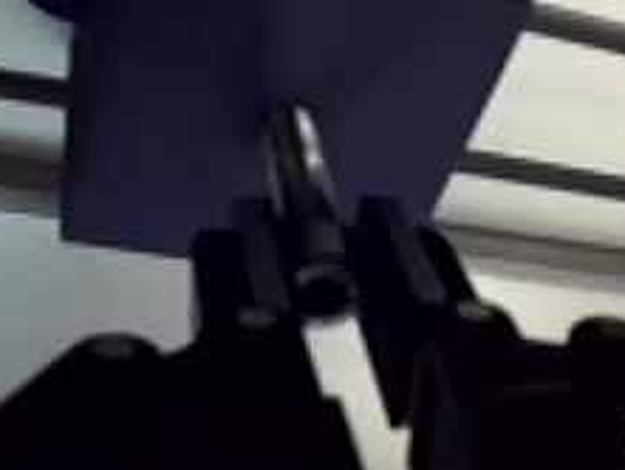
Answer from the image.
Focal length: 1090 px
From this vantage point, how far off is the dark block @ (261, 18)?
0.188 m.
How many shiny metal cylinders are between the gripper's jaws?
There is one shiny metal cylinder between the jaws.
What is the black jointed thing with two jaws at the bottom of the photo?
A robot gripper
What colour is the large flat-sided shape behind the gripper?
It is dark blue.
